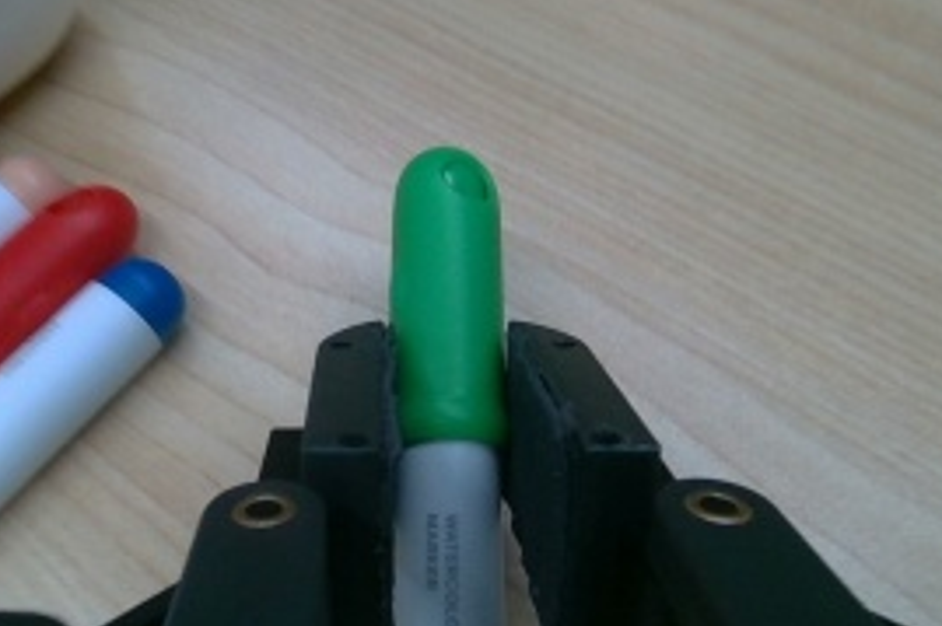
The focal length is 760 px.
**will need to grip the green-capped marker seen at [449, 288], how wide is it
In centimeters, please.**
approx. 1.5 cm

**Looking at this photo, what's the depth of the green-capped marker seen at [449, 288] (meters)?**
approx. 0.097 m

